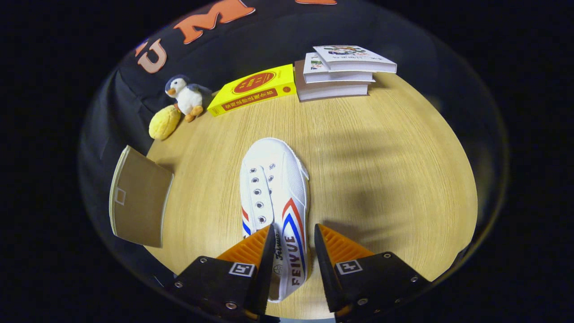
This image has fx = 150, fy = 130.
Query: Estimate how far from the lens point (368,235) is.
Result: Roughly 138 mm
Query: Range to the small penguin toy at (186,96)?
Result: Roughly 354 mm
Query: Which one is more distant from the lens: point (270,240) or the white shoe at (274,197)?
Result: The white shoe at (274,197)
